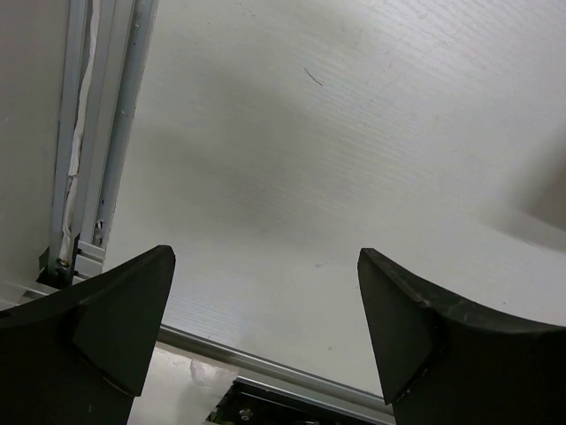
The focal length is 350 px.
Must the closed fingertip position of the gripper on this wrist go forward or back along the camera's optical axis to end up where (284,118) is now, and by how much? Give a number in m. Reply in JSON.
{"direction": "forward", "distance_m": 0.053}

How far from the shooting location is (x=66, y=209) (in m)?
0.302

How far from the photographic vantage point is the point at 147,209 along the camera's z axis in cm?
24.8

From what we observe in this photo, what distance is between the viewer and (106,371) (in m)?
0.094

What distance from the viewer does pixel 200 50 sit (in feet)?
0.607

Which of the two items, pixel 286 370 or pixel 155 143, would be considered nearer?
pixel 155 143

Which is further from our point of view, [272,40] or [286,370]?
[286,370]

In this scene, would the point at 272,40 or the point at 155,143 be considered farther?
the point at 155,143

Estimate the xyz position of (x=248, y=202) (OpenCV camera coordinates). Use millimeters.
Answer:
(-19, -9, 238)

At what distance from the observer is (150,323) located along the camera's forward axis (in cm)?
12.6

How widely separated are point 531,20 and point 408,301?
0.163 m

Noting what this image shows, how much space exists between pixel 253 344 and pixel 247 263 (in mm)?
104

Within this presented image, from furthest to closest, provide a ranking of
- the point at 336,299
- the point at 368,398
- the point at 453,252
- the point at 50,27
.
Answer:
the point at 368,398
the point at 336,299
the point at 453,252
the point at 50,27

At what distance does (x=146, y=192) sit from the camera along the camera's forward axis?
0.240m

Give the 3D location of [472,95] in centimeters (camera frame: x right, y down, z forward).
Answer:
(10.6, -6.5, 18.6)

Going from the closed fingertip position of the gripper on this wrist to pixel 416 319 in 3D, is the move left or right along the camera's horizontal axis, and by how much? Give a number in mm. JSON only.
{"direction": "right", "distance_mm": 40}

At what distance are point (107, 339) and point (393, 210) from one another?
18.9cm

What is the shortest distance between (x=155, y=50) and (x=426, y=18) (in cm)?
14.1

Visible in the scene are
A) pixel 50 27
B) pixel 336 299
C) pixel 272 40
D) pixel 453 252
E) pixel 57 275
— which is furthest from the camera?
pixel 57 275

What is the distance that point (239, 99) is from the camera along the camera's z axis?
0.650 ft

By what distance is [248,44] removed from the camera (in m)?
0.181

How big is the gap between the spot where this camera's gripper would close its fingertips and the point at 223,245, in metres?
0.117

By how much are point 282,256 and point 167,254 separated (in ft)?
0.423

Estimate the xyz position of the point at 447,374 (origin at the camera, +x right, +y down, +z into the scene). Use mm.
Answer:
(35, 33, 70)

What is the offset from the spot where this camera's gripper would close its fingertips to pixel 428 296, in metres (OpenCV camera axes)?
(0.045, 0.004, -0.060)

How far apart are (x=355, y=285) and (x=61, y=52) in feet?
0.869

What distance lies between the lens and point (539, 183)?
0.696 ft
